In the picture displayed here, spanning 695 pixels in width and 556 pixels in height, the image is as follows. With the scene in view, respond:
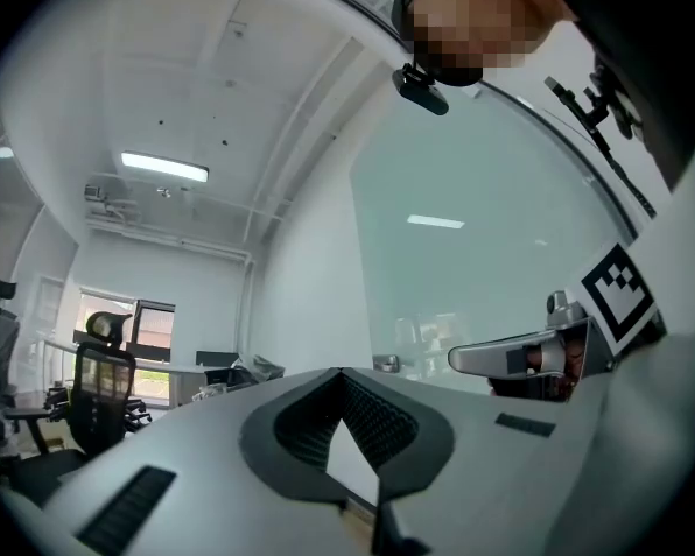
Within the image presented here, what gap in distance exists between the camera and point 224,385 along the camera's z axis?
3.858ft

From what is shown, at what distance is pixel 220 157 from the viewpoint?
6.870 feet

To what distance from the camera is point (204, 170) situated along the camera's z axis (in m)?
1.559

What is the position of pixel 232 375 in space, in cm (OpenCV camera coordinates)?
(-99.9, 85.7, 124.4)

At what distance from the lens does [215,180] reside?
95.10 inches

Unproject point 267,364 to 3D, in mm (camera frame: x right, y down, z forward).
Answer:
(-696, 758, 1361)

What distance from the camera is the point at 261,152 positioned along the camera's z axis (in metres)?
2.192

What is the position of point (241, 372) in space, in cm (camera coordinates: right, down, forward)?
(-88.4, 79.6, 123.2)

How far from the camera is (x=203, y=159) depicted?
6.580 feet

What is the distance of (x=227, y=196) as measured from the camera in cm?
279.4

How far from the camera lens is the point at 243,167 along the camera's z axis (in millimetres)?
2351

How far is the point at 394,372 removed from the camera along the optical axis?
63.4 centimetres
